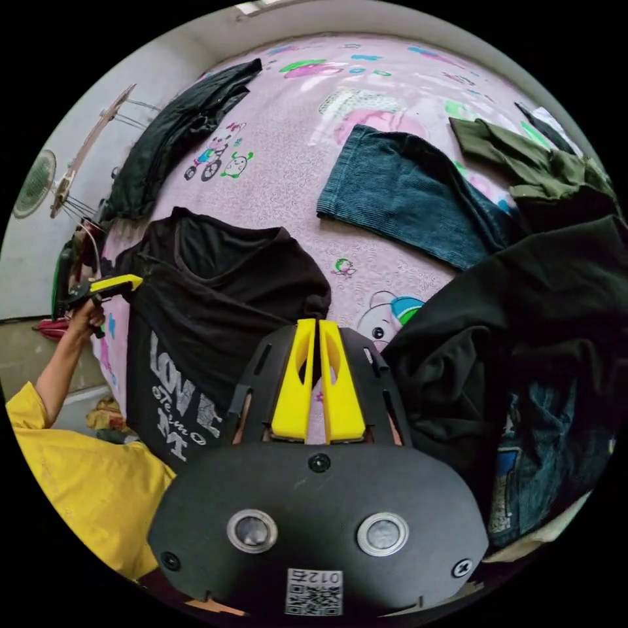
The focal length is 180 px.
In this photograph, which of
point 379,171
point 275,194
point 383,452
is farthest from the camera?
point 275,194

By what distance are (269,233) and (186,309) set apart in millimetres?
181

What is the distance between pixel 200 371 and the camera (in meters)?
0.25

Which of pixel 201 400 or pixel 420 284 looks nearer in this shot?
pixel 420 284

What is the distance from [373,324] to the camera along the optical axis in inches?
7.90

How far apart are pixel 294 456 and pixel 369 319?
0.572ft

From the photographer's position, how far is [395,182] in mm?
178

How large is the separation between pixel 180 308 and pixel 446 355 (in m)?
0.37

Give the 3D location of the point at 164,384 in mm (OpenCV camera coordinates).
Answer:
(-325, 140, 300)

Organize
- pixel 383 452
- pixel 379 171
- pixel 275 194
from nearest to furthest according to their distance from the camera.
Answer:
pixel 383 452, pixel 379 171, pixel 275 194

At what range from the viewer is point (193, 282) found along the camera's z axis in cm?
24.5

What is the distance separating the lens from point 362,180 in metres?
0.19

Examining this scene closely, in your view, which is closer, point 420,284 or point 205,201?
point 420,284

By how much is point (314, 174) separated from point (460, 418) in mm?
357

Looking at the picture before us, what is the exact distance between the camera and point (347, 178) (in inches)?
7.56

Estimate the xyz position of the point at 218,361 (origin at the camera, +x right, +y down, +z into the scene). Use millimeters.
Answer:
(-143, 61, 243)

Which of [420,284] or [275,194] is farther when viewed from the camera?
[275,194]

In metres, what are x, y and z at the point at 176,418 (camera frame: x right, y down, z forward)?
(-0.282, 0.200, 0.278)

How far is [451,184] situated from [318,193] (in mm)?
179

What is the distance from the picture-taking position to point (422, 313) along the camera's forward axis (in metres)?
0.17

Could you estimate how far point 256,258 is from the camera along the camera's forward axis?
21.8 centimetres

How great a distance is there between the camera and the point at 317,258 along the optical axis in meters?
0.21

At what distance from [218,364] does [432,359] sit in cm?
27.1
